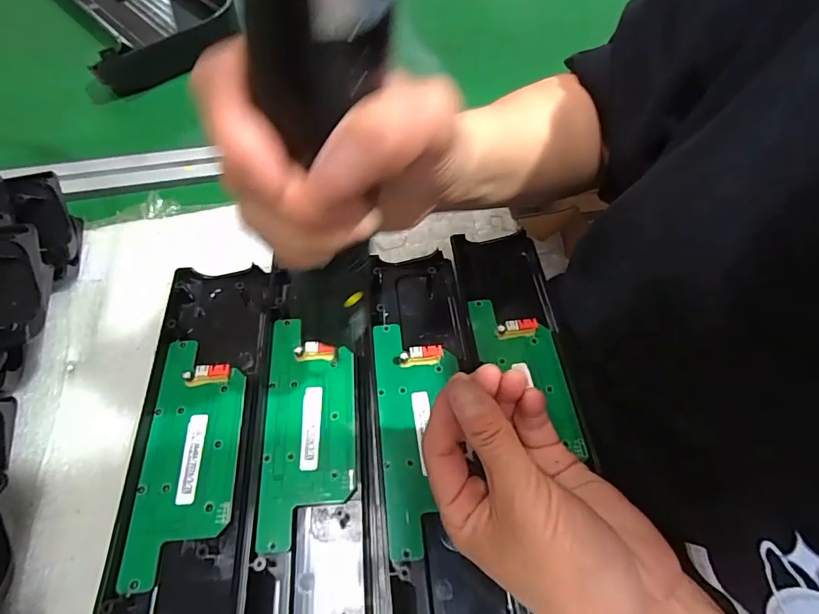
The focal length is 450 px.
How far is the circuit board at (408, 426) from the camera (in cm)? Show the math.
Edges: (398, 325), (412, 561)
Physical size ≈ 14.8 cm
Size in the image = √((412 − 398)² + (561 − 325)²) = 236 px
Distance from the camera = focal length × physical size ÷ size in the image = 450 × 14.8 ÷ 236 = 28.2 cm
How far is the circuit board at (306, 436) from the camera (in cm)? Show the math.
Edges: (297, 321), (279, 553)
Physical size ≈ 14.5 cm
Size in the image = √((297 − 279)² + (553 − 321)²) = 233 px
Distance from the camera = focal length × physical size ÷ size in the image = 450 × 14.5 ÷ 233 = 28.0 cm
